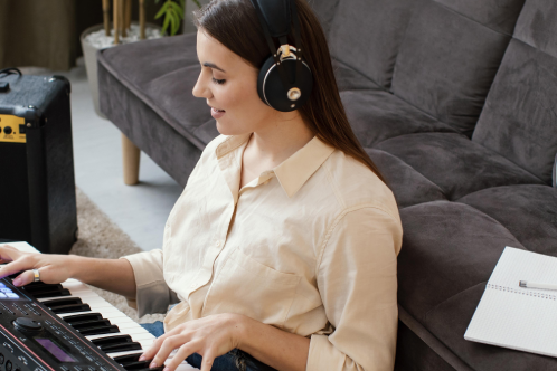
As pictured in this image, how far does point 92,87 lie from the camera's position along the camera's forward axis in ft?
11.0

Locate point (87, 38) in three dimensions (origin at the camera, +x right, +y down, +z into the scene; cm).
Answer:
(-76, -59, 332)

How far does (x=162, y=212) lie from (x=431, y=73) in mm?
904

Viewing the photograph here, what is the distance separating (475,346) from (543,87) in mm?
846

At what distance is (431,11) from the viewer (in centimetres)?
231

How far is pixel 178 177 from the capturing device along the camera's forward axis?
228cm

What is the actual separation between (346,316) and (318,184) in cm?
20

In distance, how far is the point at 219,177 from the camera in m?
1.41

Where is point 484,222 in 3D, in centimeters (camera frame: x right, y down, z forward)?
(40, 7, 168)

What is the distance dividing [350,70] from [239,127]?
1.27m

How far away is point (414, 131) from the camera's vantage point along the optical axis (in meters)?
2.13

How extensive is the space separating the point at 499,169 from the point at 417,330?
2.10 feet

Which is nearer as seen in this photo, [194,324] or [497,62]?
[194,324]

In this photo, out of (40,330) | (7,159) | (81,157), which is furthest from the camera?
(81,157)

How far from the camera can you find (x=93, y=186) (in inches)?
107

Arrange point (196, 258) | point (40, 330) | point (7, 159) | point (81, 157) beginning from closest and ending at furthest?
point (40, 330) < point (196, 258) < point (7, 159) < point (81, 157)

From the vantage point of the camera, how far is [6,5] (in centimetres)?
347

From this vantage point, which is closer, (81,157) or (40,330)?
(40,330)

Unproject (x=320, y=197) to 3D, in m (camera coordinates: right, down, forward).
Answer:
(0.06, 0.02, 1.25)

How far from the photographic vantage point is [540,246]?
1.63 meters

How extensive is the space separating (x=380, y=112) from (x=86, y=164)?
1.15m

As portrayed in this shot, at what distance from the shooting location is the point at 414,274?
152cm

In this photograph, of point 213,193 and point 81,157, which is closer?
point 213,193
